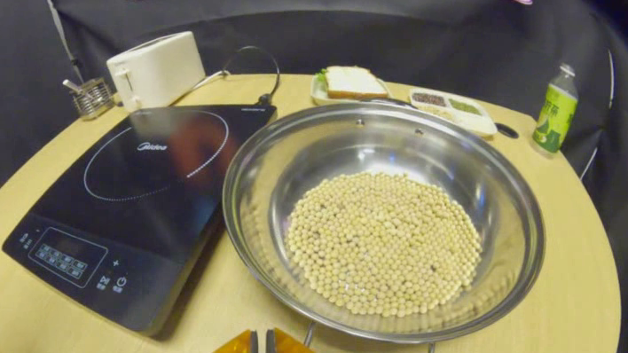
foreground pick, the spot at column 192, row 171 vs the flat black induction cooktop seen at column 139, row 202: flat black induction cooktop seen at column 139, row 202
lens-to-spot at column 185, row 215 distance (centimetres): 22.4
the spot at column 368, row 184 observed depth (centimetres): 32.0
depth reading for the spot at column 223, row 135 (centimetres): 33.3
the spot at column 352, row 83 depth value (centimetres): 51.1
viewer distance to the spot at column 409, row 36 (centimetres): 64.1
